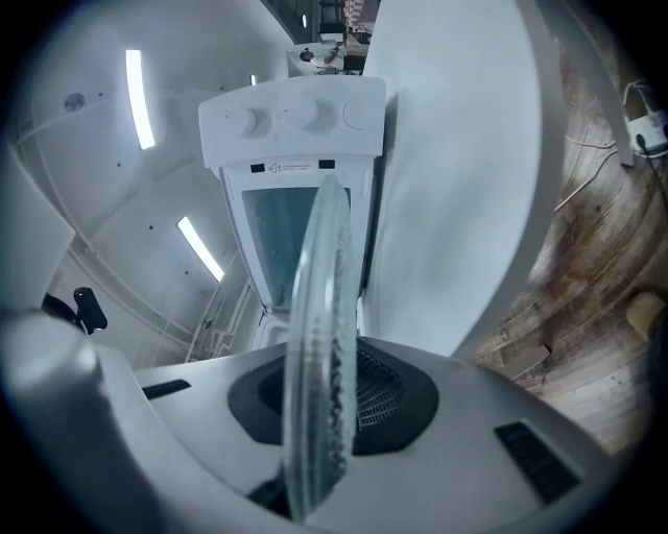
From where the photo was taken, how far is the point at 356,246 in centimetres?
27.2

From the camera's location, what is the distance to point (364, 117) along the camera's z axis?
0.452 ft

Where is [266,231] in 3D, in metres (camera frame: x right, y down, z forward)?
(-0.173, -0.080, 0.372)

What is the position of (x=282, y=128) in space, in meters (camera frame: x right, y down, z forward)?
(-0.062, -0.155, 0.145)

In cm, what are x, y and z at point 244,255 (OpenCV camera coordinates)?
(-18.1, -1.6, 28.8)

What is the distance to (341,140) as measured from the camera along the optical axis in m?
0.155

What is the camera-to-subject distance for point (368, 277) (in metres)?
0.334

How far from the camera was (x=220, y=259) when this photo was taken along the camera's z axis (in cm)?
295.5

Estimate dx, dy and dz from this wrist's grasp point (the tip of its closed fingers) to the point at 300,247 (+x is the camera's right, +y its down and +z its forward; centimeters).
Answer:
(-12.6, -11.0, 46.9)

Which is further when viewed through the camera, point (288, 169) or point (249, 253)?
point (249, 253)

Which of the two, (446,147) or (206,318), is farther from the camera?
(206,318)

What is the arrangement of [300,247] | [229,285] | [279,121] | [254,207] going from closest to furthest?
[279,121]
[254,207]
[300,247]
[229,285]

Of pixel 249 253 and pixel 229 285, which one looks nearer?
pixel 249 253

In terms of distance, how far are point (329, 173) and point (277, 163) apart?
7.7cm

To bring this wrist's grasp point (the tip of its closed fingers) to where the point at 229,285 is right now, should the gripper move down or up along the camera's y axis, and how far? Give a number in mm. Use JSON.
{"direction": "down", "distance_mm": 412}

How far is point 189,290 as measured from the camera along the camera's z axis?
2.207 metres

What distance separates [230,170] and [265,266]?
0.643ft

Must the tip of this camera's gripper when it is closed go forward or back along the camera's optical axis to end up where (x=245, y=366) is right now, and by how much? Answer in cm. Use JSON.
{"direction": "back", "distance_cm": 4.5}

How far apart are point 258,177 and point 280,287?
0.958 ft

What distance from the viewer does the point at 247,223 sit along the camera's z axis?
0.249m

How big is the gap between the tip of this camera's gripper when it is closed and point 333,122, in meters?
0.214

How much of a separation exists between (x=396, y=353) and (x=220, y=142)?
0.925 ft

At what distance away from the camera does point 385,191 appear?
0.719ft

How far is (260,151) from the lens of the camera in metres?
0.160

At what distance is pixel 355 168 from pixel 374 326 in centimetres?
27.0

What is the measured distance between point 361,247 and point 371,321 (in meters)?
0.153

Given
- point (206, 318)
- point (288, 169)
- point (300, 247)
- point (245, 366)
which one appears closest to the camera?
point (245, 366)
